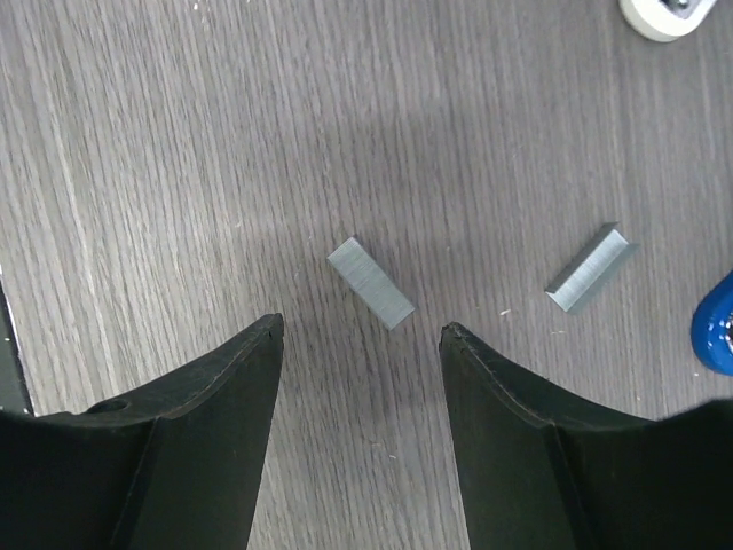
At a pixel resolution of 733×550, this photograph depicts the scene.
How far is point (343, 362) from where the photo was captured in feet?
0.542

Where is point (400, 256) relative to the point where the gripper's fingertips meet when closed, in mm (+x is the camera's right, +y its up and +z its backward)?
(14, 25, -13)

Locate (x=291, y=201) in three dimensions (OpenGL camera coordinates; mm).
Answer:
(-27, 26, -157)

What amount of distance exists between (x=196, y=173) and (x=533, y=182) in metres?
0.120

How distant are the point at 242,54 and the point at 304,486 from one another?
6.18 inches

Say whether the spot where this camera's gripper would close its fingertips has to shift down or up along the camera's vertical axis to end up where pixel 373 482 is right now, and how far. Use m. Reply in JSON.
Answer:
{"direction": "down", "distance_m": 0.062}

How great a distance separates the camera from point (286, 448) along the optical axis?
167 millimetres

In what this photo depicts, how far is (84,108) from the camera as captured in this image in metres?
0.148

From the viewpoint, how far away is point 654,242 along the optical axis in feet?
0.560

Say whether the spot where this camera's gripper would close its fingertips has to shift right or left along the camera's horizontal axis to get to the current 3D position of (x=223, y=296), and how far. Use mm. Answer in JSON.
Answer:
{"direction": "left", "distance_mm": 48}

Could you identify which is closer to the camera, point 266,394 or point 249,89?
point 266,394

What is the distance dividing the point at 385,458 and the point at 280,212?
0.329ft

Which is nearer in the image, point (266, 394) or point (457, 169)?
point (266, 394)

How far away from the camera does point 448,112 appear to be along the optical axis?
0.159 m

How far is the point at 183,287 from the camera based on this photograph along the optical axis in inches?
6.20

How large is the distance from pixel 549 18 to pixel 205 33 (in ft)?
0.393

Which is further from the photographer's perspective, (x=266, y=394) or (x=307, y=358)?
(x=307, y=358)

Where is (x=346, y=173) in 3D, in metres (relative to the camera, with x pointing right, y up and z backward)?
(-0.008, 0.036, -0.158)

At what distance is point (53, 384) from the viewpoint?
15.7cm

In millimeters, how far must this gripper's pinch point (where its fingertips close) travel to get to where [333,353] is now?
21

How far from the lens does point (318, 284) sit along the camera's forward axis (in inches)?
6.35

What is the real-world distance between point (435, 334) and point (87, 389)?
0.416ft

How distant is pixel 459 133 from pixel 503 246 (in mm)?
44

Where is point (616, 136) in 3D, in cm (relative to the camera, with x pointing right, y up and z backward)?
(9.2, 5.1, -16.5)

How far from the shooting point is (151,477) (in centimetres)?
6.0
